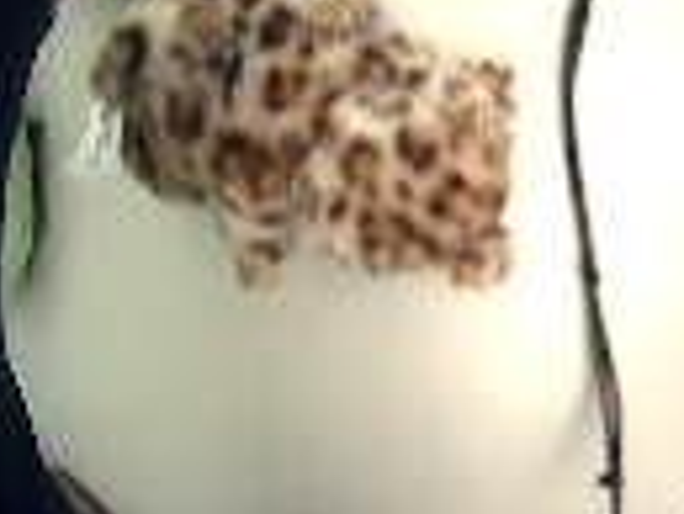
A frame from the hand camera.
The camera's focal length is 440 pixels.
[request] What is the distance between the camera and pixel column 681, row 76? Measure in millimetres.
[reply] Pixel column 681, row 76 has a depth from the camera of 170 mm.
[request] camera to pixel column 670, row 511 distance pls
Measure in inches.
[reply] The camera is separated from pixel column 670, row 511 by 9.5 in.
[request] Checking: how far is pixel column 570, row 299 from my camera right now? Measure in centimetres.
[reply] The camera sees pixel column 570, row 299 at a depth of 21.3 cm.
